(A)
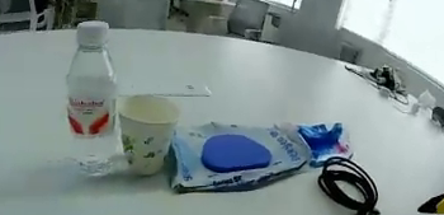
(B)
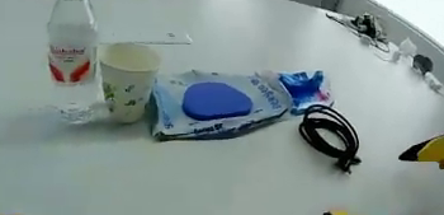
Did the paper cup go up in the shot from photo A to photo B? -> yes
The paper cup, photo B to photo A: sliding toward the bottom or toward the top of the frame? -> toward the bottom
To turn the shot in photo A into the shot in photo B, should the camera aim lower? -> yes
